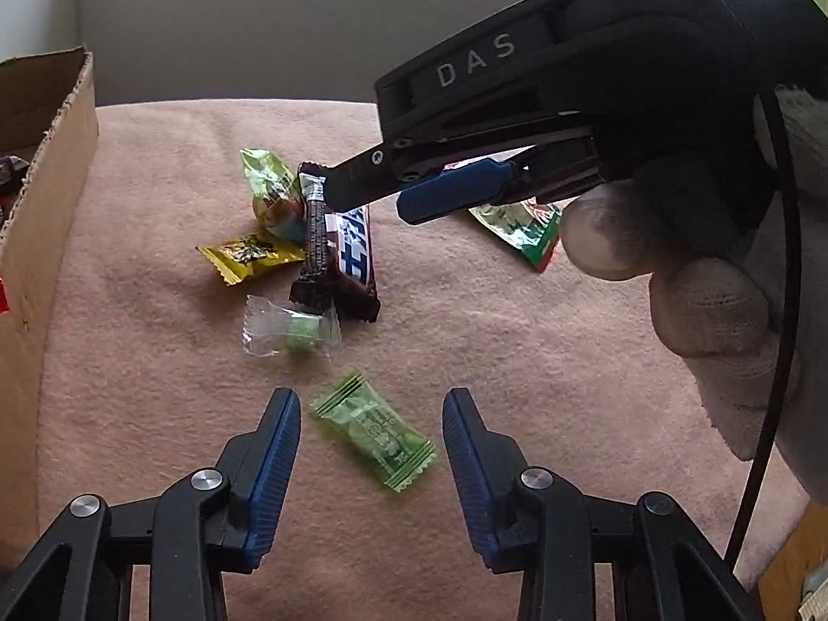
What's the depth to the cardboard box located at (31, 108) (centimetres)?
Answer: About 18.5 cm.
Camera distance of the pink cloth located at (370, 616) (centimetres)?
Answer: About 10.8 cm.
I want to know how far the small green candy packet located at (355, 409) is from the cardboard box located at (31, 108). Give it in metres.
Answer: About 0.266 m.
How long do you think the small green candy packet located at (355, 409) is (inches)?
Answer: About 1.8 in.
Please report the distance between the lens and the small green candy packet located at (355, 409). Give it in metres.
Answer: About 0.155 m.
